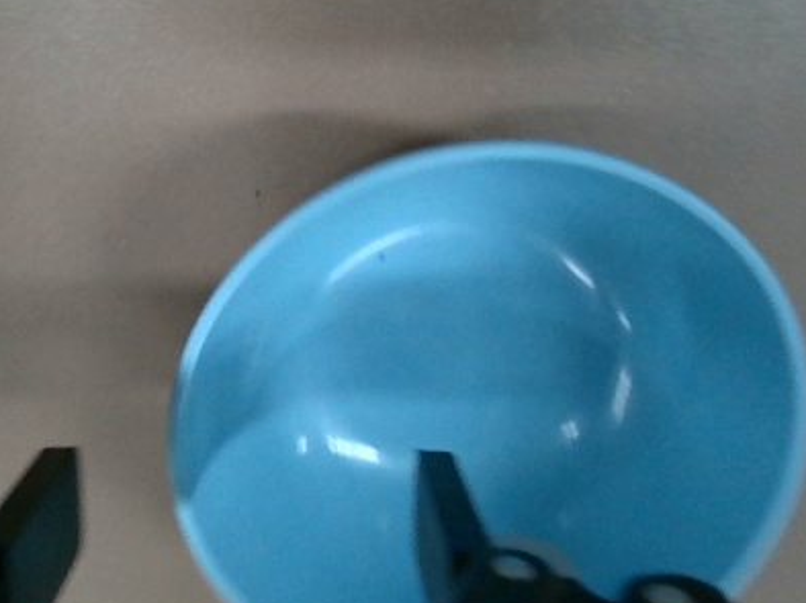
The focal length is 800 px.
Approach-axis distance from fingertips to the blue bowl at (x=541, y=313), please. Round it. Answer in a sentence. Counting only the direction the gripper points, the blue bowl at (x=541, y=313) is ahead of the jaw tips by 0.05 m.
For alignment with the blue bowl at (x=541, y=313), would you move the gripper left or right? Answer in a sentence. To grasp the blue bowl at (x=541, y=313), the jaws have to slide right.
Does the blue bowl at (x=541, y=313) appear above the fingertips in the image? Yes.
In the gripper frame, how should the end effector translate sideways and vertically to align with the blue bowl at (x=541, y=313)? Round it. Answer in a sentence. The alignment correction needed for the blue bowl at (x=541, y=313) in the end effector's frame is 0.07 m right and 0.03 m up.
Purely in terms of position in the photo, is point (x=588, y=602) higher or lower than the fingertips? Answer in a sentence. Point (x=588, y=602) is lower in the photo.
